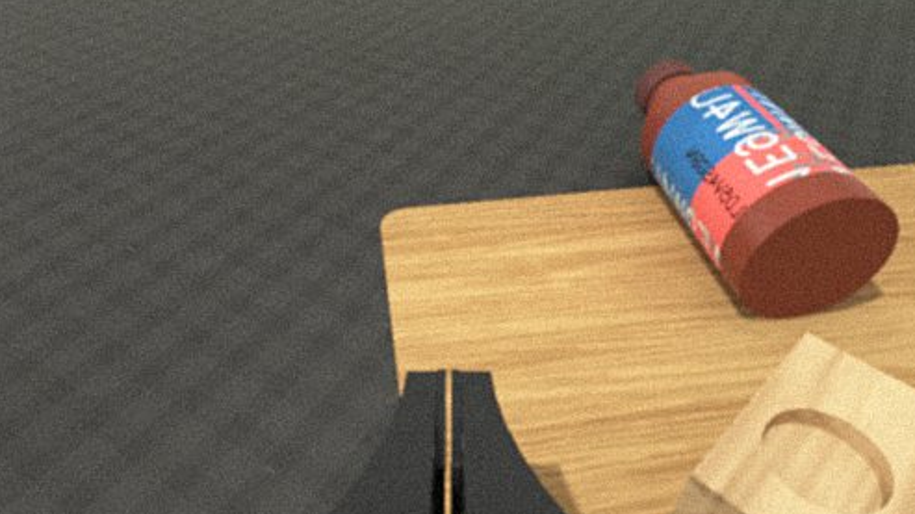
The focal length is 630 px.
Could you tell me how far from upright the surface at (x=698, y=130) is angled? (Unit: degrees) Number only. 42
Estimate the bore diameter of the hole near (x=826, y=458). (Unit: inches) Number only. 1.1
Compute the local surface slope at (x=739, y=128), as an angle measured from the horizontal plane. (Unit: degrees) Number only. 24
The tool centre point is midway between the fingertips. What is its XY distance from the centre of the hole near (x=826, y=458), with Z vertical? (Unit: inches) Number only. 3.4
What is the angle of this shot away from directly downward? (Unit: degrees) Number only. 50
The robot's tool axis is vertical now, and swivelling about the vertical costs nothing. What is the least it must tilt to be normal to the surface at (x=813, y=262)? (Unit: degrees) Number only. 90
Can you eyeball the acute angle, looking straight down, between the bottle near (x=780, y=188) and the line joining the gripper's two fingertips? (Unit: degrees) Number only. 82
